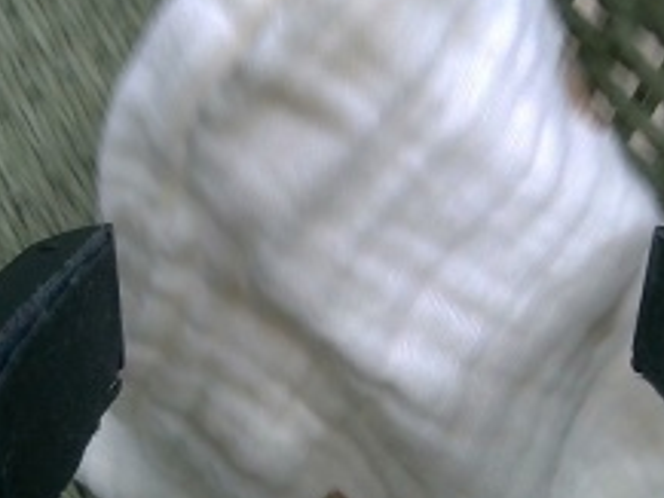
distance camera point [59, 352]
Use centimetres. Roughly 7.8 cm.
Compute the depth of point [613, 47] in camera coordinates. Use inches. Roughly 4.3 in.
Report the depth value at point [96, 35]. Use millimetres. Roughly 180 mm.
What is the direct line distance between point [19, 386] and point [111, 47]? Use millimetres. Roughly 134 mm.
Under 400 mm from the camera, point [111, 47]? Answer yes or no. Yes.
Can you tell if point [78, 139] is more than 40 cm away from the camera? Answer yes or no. No.
